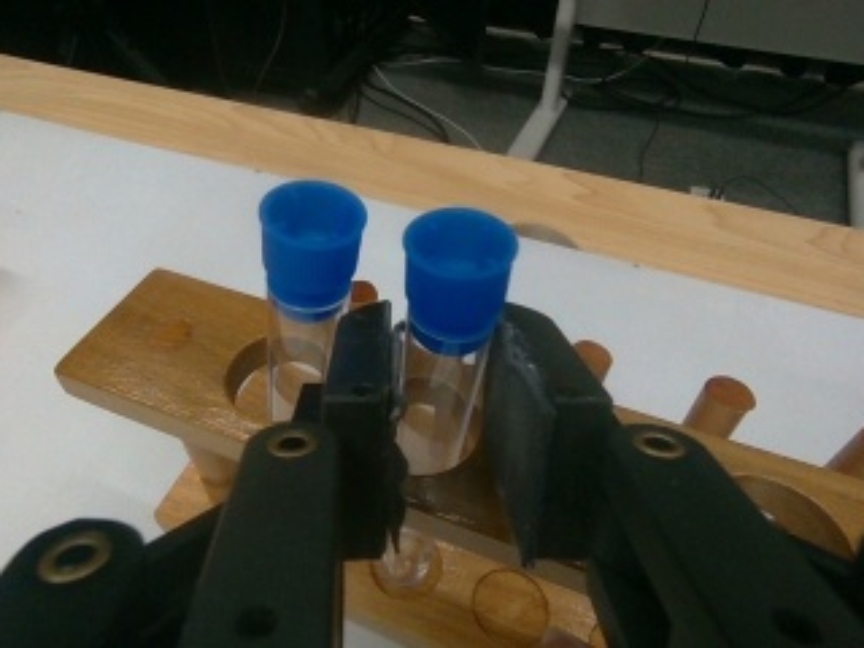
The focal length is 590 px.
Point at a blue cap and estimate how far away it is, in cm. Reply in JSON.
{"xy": [460, 244], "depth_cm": 7.9}
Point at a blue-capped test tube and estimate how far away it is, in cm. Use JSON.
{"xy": [314, 214], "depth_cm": 9.1}
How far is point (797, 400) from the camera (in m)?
0.214
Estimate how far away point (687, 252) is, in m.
0.298
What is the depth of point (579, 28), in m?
1.834
